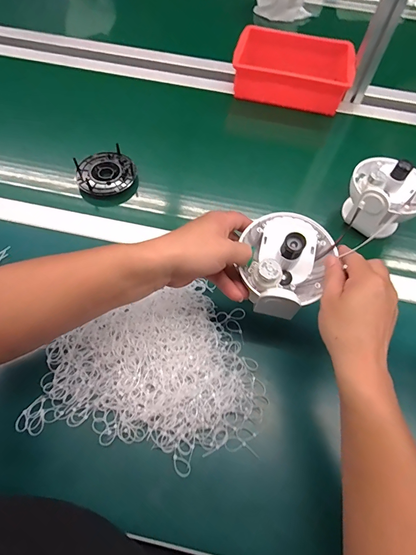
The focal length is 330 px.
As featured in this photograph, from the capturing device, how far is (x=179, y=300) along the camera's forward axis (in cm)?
45.0

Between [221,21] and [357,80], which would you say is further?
[221,21]

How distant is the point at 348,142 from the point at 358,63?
0.18 m

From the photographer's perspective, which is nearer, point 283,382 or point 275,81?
point 283,382

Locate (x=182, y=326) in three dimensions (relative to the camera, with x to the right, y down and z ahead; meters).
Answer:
(-0.033, 0.063, 0.428)

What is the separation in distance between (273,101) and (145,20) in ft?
2.31

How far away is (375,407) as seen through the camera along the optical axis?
0.920 feet

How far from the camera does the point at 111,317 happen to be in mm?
432

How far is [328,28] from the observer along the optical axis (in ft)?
3.77

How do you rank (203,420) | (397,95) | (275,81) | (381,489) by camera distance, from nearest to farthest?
(381,489), (203,420), (275,81), (397,95)

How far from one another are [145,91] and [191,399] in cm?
76.3

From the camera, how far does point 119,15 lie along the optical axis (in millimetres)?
1076

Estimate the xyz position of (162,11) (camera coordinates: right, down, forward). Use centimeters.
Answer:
(-15.0, -87.4, 108.5)

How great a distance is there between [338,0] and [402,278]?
0.97 m

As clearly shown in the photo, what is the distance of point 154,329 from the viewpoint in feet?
1.38

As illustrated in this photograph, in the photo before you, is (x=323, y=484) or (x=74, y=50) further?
(x=74, y=50)

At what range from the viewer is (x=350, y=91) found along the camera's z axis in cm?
71.1

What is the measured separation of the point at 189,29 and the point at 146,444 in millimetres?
1271

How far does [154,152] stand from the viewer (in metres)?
0.91

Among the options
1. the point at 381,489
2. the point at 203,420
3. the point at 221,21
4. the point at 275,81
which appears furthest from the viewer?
the point at 221,21

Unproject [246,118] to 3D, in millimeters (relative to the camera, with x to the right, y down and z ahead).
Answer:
(91, -376, 785)

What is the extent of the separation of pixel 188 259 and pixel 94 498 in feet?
0.92

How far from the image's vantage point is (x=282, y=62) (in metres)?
0.76
